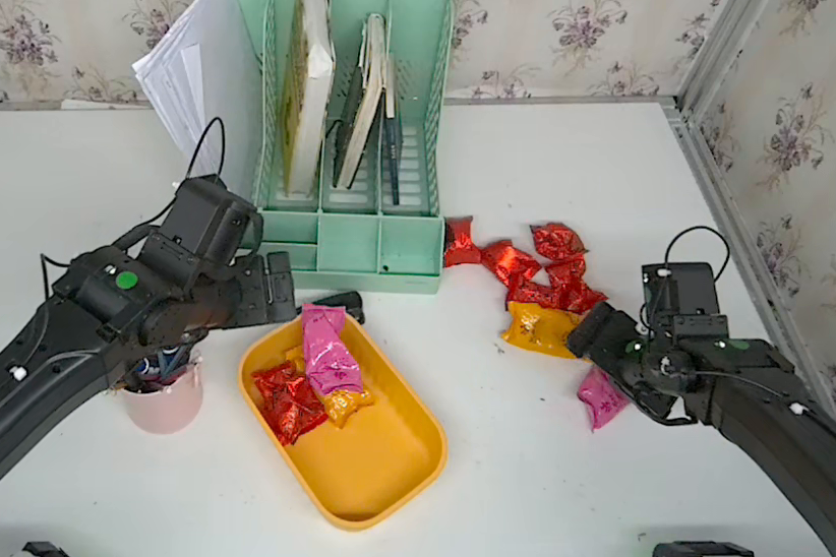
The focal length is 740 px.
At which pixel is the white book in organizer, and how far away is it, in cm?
(312, 55), 90.9 cm
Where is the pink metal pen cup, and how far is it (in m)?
(164, 406), 0.883 m
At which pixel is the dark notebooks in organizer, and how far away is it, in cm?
(369, 100), 97.8 cm
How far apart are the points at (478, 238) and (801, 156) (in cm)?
45.7
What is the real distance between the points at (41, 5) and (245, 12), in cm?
32.8
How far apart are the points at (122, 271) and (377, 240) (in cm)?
49.4
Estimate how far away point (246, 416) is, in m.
0.843
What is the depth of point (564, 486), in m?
0.849
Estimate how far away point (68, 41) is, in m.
1.173
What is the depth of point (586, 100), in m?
1.281
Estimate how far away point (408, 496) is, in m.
0.785
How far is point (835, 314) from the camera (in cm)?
95.8
